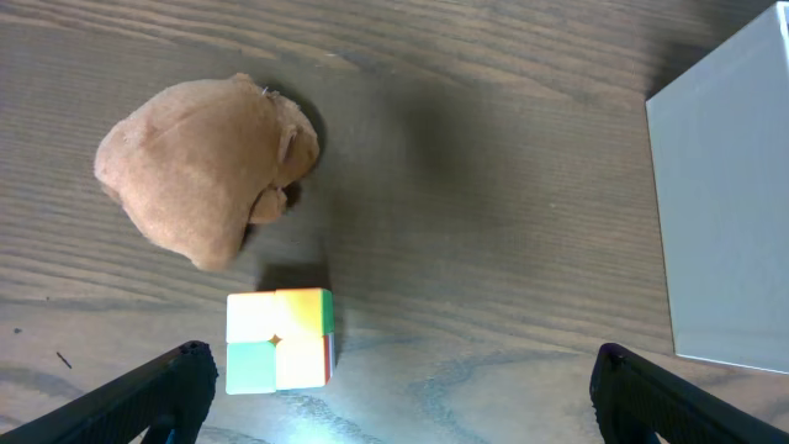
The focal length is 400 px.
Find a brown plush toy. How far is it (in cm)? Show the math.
Pixel: (201, 156)
Edges: (138, 228), (276, 93)
Apparent size = sqrt((276 - 138)^2 + (228 - 93)^2) = 193 px
Actual size ≈ 9.9 cm
Distance from the camera = focal length * actual size / apparent size = 400 * 9.9 / 193 = 20.5 cm
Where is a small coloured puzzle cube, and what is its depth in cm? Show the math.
Pixel: (280, 321)
Edges: (279, 290), (279, 389)
Apparent size = 389 - 290 = 99 px
Actual size ≈ 4.8 cm
Distance from the camera = focal length * actual size / apparent size = 400 * 4.8 / 99 = 19.4 cm
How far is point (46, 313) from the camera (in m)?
0.246
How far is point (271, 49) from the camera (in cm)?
29.2
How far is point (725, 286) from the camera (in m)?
0.222
